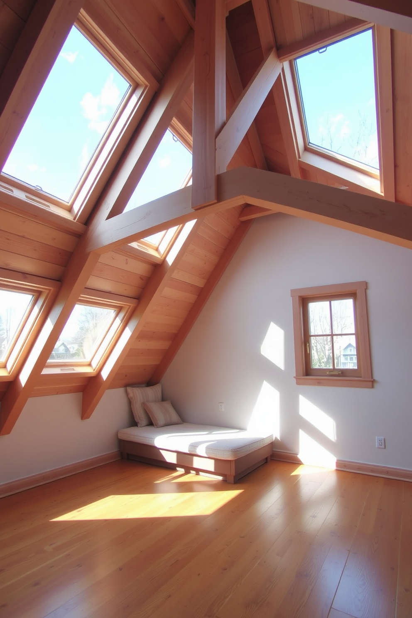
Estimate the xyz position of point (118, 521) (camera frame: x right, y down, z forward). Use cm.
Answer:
(-66, 159, 276)

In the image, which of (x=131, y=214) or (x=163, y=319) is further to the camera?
(x=163, y=319)

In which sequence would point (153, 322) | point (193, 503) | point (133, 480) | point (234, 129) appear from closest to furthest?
point (234, 129) → point (193, 503) → point (133, 480) → point (153, 322)

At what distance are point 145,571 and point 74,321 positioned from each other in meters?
2.28

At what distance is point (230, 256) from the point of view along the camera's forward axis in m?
4.68

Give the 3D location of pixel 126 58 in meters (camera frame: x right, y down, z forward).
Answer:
(-0.54, -1.70, 2.50)

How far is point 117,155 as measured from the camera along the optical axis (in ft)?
9.21

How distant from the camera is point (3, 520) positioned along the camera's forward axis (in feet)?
9.09

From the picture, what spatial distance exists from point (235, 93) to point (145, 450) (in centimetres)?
381

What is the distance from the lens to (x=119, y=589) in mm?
1933

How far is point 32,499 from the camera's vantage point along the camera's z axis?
3.20 meters

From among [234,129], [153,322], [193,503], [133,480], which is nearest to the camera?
[234,129]

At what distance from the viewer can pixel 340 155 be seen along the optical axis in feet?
10.6

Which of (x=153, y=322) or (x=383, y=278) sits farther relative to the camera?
(x=153, y=322)

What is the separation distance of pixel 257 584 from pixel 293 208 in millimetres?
2042

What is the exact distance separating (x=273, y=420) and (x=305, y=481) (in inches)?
33.3

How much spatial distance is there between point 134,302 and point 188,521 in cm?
210

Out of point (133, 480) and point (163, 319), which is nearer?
point (133, 480)

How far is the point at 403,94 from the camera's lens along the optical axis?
236cm

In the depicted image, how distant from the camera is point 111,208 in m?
2.80

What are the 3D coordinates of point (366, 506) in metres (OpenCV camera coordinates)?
(1.28, 1.57, 2.93)

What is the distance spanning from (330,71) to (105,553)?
3.67m

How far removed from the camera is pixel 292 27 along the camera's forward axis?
269cm
